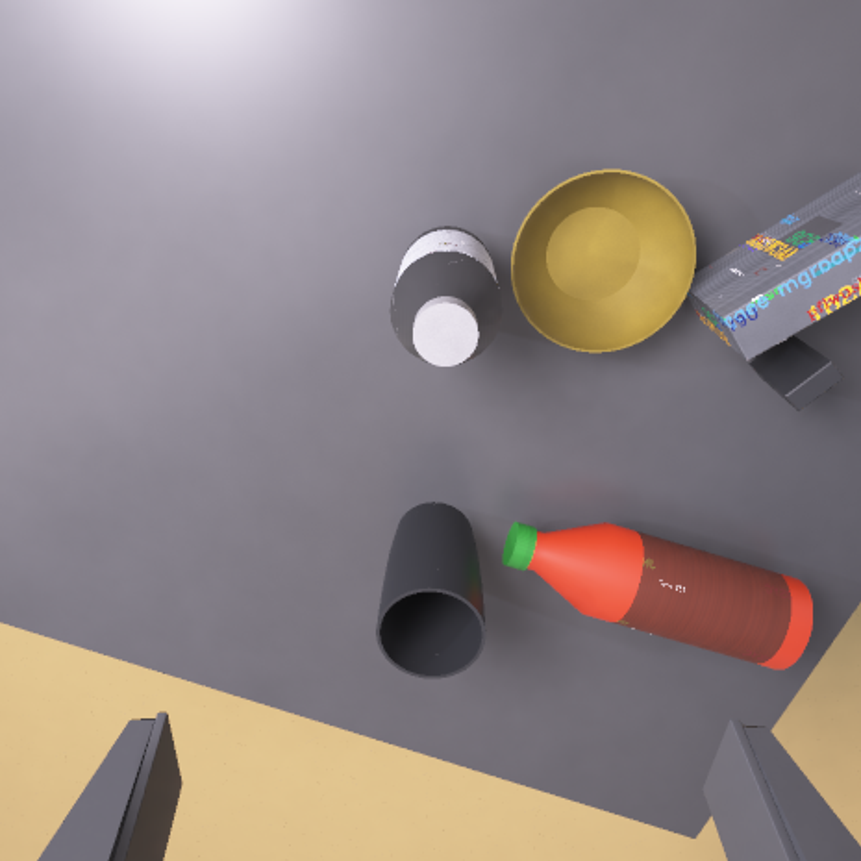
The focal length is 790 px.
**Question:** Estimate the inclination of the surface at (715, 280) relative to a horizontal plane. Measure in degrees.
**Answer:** 90 deg

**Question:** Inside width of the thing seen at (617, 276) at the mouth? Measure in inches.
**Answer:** 4 in

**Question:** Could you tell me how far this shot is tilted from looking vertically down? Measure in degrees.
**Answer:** 23 deg

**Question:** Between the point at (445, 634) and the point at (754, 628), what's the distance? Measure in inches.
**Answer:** 8 in

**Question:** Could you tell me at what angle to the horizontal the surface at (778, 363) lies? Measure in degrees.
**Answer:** 90 deg

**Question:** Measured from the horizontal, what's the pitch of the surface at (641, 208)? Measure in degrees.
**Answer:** 46 deg

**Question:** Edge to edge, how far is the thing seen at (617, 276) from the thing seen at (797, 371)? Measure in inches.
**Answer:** 3 in

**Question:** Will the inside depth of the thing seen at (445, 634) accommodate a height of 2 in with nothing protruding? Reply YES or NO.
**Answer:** YES

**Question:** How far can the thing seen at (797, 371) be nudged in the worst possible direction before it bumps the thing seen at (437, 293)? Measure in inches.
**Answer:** 7 in

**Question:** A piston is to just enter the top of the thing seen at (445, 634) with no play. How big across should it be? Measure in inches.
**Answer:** 2 in

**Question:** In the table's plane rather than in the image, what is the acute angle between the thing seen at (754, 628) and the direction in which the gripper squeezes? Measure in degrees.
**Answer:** 15 deg

